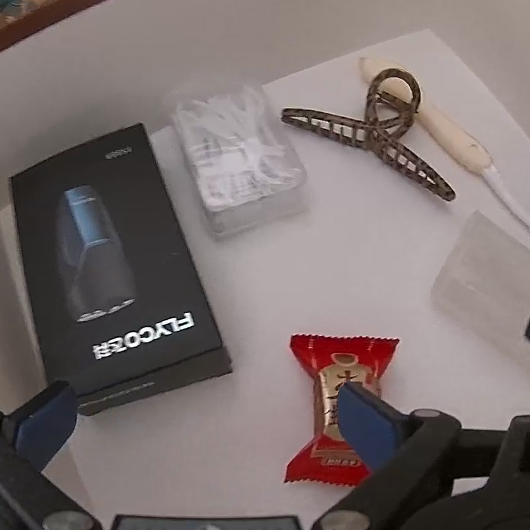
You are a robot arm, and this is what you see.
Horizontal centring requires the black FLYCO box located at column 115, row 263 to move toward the right.
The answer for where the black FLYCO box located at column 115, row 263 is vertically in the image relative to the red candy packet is up.
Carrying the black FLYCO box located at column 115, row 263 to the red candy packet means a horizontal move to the right in the frame.
